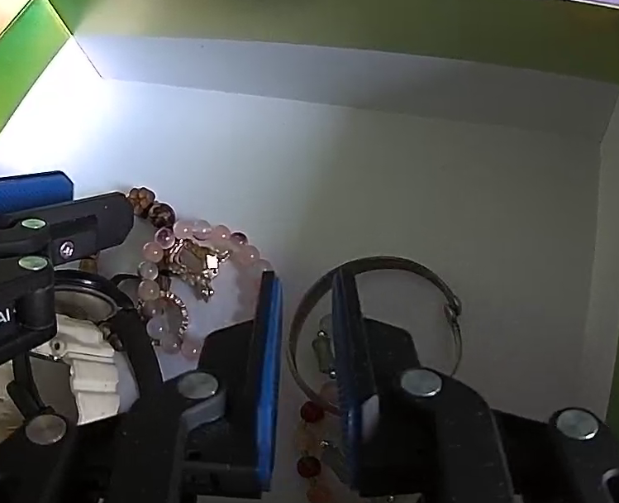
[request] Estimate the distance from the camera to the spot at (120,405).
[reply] approx. 173 millimetres
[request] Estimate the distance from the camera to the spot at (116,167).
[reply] approx. 239 millimetres
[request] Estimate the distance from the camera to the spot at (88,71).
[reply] approx. 259 millimetres
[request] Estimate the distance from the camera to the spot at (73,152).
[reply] approx. 251 millimetres
